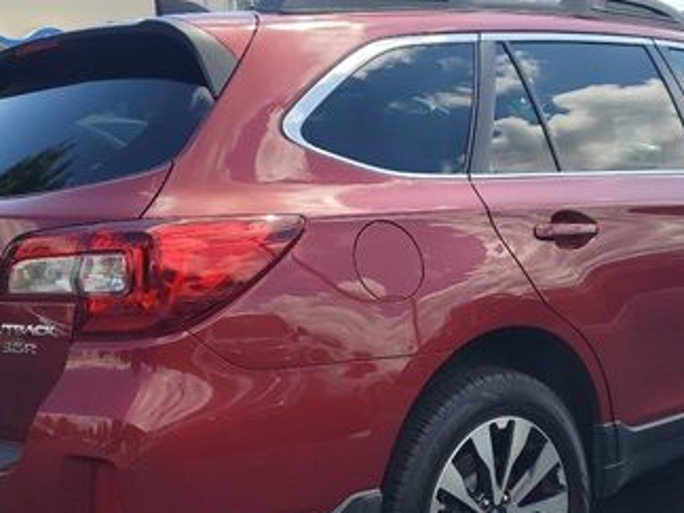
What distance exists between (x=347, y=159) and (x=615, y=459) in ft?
4.36

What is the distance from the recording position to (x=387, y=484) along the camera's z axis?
9.27ft

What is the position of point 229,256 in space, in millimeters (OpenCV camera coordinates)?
(-263, 1, 2591)

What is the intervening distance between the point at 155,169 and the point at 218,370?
0.53 metres

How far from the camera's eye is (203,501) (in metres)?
2.54

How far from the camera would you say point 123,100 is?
9.76 ft

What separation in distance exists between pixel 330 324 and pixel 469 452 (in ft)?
2.00

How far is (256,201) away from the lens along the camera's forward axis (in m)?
2.68

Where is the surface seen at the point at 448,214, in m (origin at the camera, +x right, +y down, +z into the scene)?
(0.29, -0.11, 2.96)

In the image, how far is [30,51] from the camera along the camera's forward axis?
11.2 ft

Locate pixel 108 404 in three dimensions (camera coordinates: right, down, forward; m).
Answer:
(-0.52, 0.33, 2.48)

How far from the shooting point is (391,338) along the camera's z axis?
9.06ft

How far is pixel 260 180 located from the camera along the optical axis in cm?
273

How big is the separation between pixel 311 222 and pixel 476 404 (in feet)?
2.26

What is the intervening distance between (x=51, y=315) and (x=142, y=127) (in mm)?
553

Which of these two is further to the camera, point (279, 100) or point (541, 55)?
point (541, 55)

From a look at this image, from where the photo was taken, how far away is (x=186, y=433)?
250 cm

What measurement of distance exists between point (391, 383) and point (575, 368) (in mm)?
791

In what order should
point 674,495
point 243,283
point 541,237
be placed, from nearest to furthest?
point 243,283, point 541,237, point 674,495

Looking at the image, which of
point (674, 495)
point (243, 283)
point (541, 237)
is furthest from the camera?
point (674, 495)

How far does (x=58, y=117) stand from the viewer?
124 inches

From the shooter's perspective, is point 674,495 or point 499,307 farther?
point 674,495

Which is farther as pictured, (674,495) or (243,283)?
(674,495)
